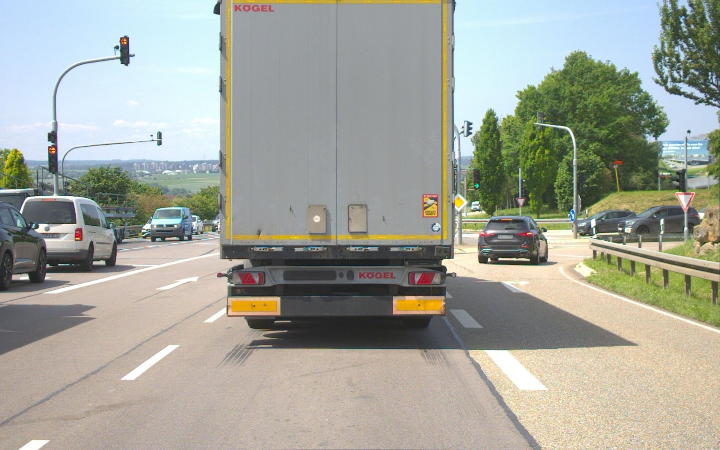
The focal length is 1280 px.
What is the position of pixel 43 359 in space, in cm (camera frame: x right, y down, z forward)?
(-315, 138, 1288)

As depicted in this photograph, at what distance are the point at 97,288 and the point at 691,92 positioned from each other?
15164 millimetres

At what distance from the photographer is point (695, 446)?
8.48 m

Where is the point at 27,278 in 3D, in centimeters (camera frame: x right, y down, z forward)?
(-704, 123, 2743)

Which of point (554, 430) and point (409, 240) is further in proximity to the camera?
point (409, 240)

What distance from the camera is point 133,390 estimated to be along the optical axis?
1080cm

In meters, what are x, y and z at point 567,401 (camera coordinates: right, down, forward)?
(1.73, 1.48, 10.56)

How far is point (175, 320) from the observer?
17.5 meters

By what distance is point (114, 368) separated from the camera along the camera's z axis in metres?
12.3

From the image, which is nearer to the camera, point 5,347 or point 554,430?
point 554,430

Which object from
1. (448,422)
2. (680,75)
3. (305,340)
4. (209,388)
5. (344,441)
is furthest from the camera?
(680,75)

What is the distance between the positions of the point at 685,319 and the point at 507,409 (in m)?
9.45

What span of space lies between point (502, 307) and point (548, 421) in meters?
11.1

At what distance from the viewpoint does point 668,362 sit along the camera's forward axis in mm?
13366

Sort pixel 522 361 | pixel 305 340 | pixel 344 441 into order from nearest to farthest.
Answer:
pixel 344 441, pixel 522 361, pixel 305 340

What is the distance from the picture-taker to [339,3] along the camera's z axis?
13.7 m

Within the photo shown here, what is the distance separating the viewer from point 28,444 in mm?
8367

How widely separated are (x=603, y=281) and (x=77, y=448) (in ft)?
70.8

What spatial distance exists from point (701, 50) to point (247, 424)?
24.0 metres

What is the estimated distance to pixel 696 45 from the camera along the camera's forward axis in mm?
30667

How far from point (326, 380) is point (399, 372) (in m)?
1.30

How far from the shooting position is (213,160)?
1355 centimetres

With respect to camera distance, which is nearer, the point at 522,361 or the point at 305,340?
the point at 522,361
